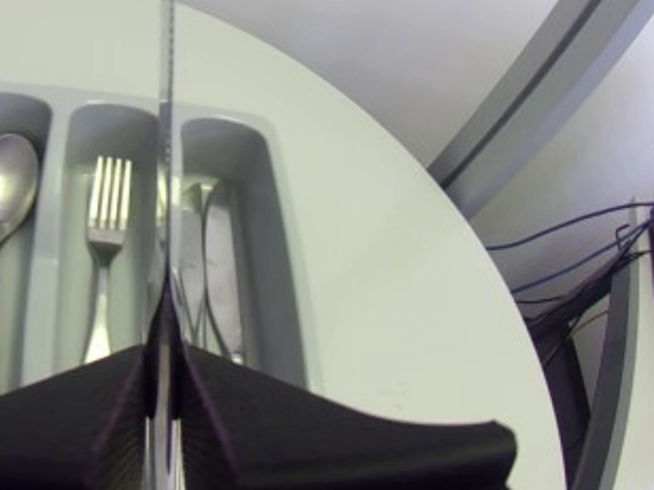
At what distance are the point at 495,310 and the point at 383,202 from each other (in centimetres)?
14.0

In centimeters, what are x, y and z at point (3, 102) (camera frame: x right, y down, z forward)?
(-17.8, -8.3, 21.9)

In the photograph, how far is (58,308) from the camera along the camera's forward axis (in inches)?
8.81

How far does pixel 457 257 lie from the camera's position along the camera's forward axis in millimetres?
421

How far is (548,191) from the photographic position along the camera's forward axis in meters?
0.832

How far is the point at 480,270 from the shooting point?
1.410 feet

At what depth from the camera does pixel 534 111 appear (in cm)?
39.5

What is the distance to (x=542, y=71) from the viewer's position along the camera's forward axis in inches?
14.96

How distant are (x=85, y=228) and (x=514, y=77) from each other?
0.383m

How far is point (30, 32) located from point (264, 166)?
0.252 metres

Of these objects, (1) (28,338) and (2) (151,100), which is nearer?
(1) (28,338)

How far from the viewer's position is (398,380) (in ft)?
1.048

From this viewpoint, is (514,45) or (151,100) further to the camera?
(514,45)

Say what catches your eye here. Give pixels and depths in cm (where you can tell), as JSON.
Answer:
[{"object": "knife", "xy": [166, 126]}, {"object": "fork", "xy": [109, 213], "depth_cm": 26.5}]

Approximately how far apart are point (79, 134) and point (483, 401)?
340 mm

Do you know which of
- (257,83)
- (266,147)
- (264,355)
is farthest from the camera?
(257,83)

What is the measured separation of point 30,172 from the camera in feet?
0.776

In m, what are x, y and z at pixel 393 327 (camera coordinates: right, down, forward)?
(0.050, 0.058, 0.341)
